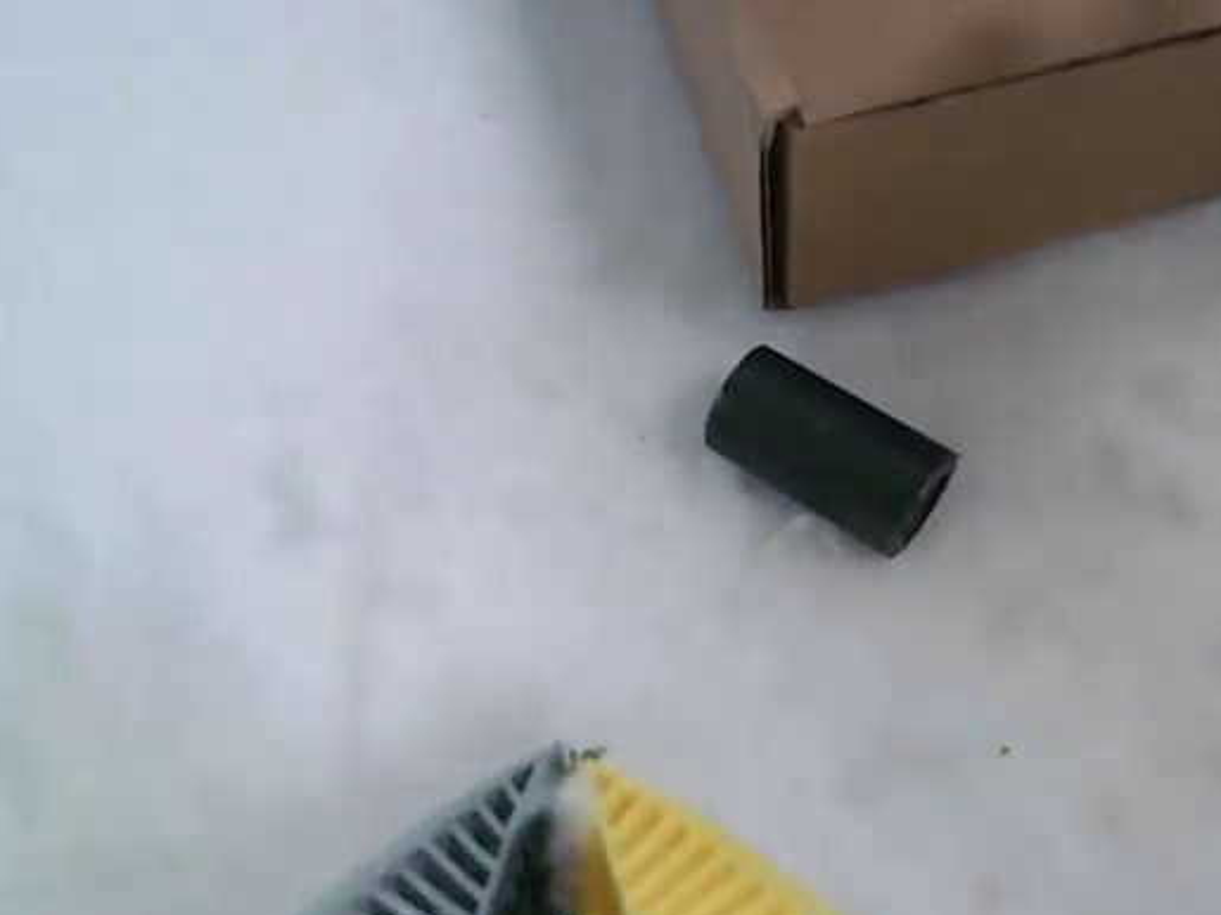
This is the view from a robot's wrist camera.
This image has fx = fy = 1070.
**Width of the loose sleeve at (828, 449) please. Use a full sentence.**
The loose sleeve at (828, 449) is approximately 0.7 inches in width.

**Tell me the actual length of the loose sleeve at (828, 449). Use a full sentence.**
The longest visible dimension of the loose sleeve at (828, 449) is 1.5 inches.

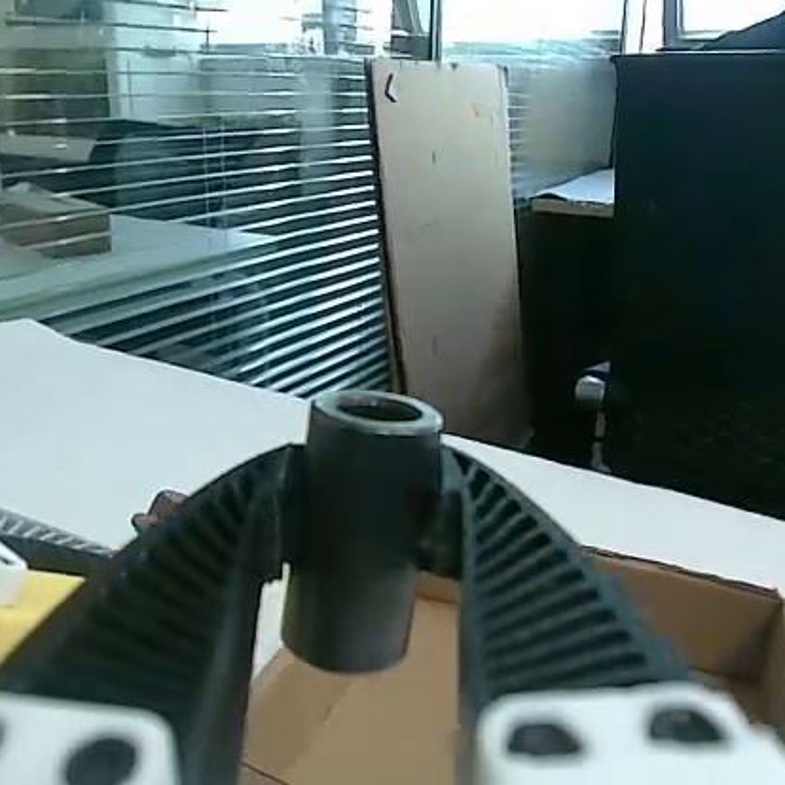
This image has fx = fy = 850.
**Width of the black sleeve at (365, 539) please. Use a full sentence.**
The black sleeve at (365, 539) is approximately 0.6 inches in width.

**Tell me the actual length of the black sleeve at (365, 539). Use a full sentence.**
The longest visible dimension of the black sleeve at (365, 539) is 1.6 inches.

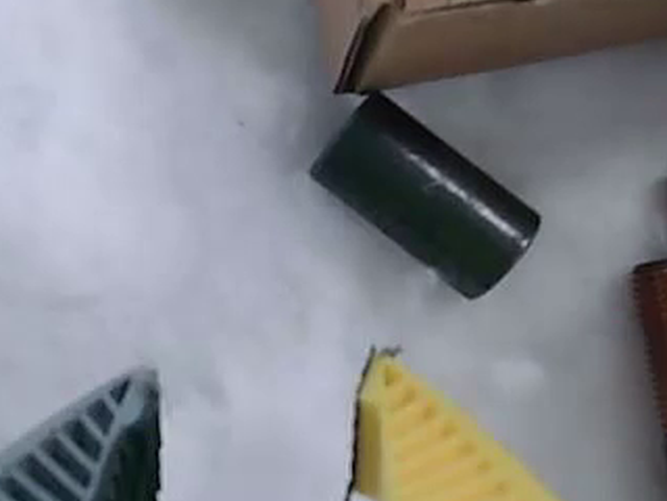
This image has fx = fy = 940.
**Width of the lone sleeve at (424, 197) please. Use a full sentence.**
The lone sleeve at (424, 197) is approximately 0.7 inches in width.

**Tell me the actual length of the lone sleeve at (424, 197). Use a full sentence.**
The longest visible dimension of the lone sleeve at (424, 197) is 1.4 inches.

